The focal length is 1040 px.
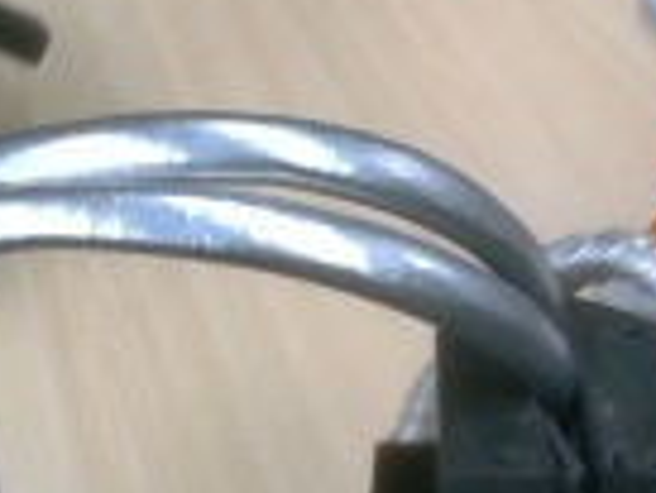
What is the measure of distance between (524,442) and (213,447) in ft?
1.141

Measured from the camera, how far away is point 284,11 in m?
0.559

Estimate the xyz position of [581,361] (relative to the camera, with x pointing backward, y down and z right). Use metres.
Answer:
(-0.091, 0.010, 0.023)

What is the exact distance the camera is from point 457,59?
524mm

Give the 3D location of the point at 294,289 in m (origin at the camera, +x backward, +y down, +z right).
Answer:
(-0.455, 0.019, -0.013)

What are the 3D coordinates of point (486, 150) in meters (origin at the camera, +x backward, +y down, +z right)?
(-0.488, -0.045, 0.075)

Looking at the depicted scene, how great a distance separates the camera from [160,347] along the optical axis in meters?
0.447

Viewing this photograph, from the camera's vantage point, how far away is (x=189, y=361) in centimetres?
44.1

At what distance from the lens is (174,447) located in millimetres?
419

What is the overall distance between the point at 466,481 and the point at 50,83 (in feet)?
1.658

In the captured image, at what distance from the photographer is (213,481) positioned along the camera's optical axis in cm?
40.8

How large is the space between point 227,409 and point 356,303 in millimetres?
70

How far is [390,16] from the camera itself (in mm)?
548

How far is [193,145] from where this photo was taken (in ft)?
0.296

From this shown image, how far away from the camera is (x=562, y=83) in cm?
50.9
